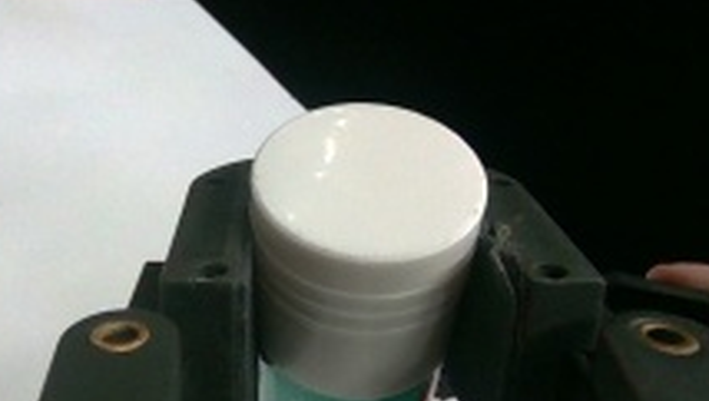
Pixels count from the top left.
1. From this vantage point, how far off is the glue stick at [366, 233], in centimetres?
It's 8.4 cm away.
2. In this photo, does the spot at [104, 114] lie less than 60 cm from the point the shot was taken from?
Yes.
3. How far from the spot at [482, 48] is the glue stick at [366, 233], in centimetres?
Roughly 110.2 cm in a straight line.
